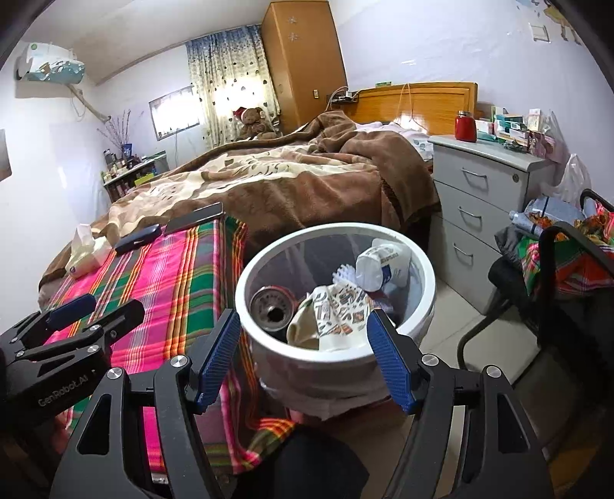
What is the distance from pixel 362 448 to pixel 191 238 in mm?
643

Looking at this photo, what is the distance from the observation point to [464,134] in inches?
21.57

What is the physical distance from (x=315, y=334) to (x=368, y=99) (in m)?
1.803

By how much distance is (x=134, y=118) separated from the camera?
6.302 ft

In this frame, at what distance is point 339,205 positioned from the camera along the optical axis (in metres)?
0.734

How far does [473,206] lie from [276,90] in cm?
240.3

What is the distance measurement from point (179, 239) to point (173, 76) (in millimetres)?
2728

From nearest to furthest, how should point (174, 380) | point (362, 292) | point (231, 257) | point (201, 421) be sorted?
point (174, 380) < point (201, 421) < point (362, 292) < point (231, 257)

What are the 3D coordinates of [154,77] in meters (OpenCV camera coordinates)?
(-1.699, -2.057, 1.755)

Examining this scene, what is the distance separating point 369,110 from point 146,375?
1.883 meters

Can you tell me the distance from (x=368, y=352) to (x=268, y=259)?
207 mm

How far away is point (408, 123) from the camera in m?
1.132

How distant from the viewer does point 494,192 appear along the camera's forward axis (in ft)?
1.645

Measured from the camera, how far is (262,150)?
4.935ft

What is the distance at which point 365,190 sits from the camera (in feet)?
2.449

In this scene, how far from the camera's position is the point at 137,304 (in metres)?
0.132

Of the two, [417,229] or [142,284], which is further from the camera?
[417,229]

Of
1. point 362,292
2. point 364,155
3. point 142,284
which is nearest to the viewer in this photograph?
point 362,292

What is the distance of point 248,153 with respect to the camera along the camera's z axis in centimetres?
149.8

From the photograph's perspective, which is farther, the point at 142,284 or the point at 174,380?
the point at 142,284

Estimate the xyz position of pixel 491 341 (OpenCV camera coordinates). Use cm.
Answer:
(66.2, 29.8, 57.9)

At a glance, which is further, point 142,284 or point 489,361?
point 489,361

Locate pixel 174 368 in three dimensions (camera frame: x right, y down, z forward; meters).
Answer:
(-0.044, 0.040, 0.068)
